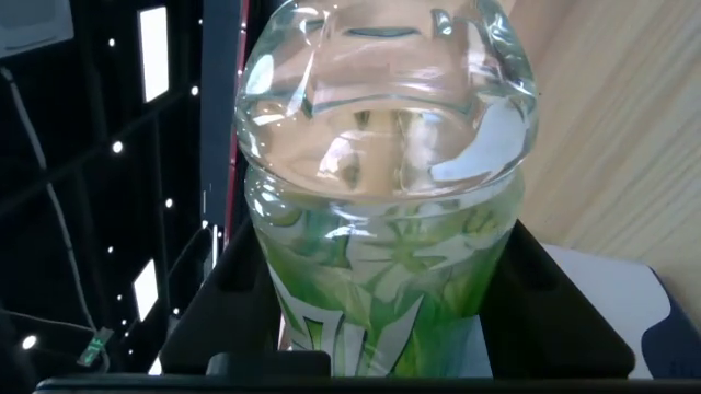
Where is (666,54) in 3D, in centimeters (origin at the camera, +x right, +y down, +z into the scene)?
(18.0, -8.1, 20.3)

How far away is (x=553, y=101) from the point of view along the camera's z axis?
1.004 feet

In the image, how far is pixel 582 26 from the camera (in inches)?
11.24

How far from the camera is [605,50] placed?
251 millimetres

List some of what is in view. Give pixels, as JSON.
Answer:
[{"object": "scanner", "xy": [619, 293]}, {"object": "bottle", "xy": [383, 219]}]

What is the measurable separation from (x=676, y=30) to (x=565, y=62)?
100 mm

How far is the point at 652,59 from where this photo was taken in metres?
0.211

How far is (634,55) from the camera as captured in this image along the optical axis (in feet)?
0.736

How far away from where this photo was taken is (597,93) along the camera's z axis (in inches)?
9.95

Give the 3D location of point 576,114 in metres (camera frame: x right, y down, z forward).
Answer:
(0.174, -0.063, 0.274)

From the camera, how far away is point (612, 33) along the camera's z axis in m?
0.247

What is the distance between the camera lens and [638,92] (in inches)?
8.61
